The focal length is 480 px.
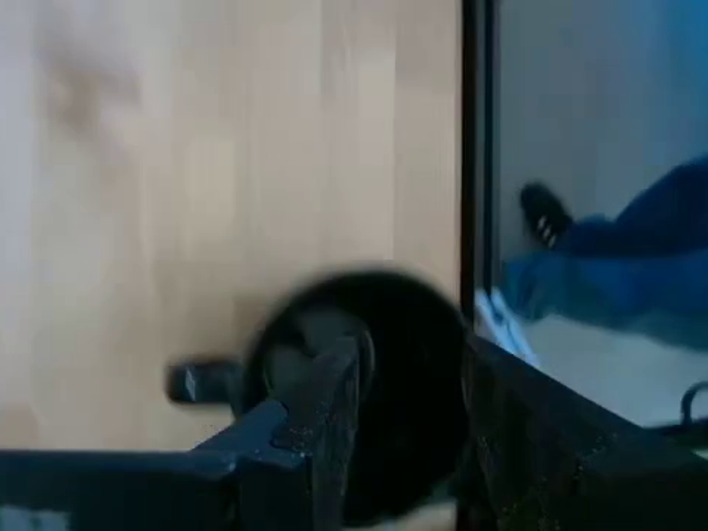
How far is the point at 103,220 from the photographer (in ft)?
0.785

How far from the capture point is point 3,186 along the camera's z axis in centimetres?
22.5

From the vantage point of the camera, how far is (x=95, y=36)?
0.237 meters

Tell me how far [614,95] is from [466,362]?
1.367 m

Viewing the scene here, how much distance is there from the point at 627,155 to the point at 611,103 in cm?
14.0

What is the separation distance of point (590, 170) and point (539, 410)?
4.161ft

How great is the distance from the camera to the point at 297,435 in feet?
0.204

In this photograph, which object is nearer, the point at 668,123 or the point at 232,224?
the point at 232,224

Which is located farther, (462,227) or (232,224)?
(462,227)

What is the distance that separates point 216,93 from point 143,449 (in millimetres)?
190

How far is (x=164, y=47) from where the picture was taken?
248 millimetres

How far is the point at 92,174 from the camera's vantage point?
0.779ft

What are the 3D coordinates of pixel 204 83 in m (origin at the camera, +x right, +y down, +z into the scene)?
(-0.080, -0.097, 0.256)

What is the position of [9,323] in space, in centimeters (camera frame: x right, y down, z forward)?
(-16.2, 2.7, 22.5)

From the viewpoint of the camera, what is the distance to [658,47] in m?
1.268

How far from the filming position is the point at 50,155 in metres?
0.231

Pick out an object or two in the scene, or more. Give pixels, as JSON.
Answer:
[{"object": "lone mug", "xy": [396, 387]}]

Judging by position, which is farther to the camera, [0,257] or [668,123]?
[668,123]
